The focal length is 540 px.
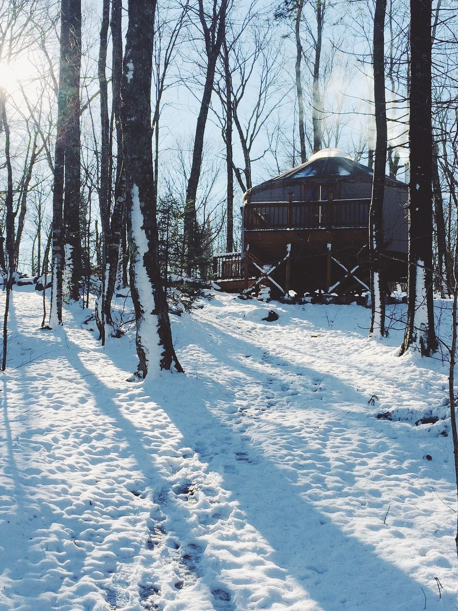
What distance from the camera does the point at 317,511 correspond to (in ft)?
14.5

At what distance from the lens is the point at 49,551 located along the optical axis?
12.1 ft

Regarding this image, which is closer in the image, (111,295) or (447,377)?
(447,377)

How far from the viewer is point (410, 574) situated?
3483mm

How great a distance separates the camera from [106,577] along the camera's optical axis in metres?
3.53

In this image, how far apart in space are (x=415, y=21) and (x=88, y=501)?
325 inches

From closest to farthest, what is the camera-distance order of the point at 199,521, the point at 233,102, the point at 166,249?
the point at 199,521 < the point at 166,249 < the point at 233,102

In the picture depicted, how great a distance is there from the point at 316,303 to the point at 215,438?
1080cm

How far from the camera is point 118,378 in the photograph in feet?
27.7

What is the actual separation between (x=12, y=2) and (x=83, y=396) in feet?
41.4

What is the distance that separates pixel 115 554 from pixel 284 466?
2.03 metres

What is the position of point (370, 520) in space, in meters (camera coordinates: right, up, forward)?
(1.11, -1.69, 4.22)

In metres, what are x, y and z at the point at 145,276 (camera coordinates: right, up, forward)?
(-1.27, 0.43, 8.16)

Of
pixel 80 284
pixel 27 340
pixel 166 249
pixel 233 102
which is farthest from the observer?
pixel 233 102

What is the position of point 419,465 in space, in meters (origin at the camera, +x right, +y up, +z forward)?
(1.78, -1.51, 5.06)

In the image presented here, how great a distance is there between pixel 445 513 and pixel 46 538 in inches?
119

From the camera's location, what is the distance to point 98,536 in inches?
157

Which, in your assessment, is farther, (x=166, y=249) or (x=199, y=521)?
(x=166, y=249)

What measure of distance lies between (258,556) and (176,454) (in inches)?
79.5

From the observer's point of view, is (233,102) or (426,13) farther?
(233,102)

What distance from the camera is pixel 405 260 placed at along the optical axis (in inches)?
342

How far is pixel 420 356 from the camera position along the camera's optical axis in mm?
8383

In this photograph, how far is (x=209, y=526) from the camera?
4.30m
